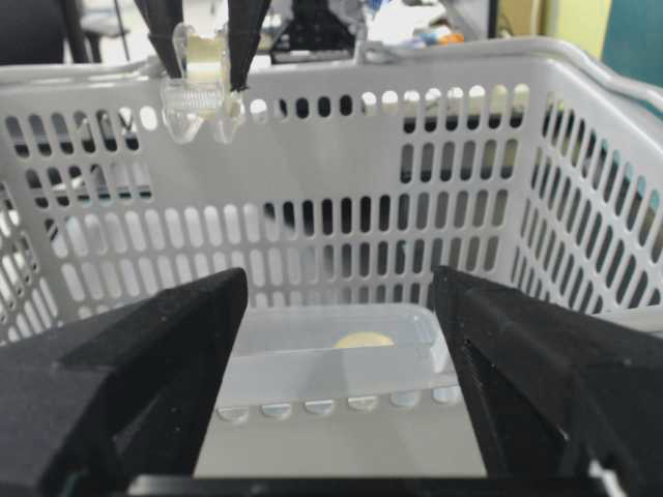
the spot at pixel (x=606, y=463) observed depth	0.08 m
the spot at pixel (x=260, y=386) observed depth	0.23 m
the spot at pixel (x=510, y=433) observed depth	0.12 m
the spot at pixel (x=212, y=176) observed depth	0.47 m
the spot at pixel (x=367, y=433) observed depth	0.27 m
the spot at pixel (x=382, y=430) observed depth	0.27 m
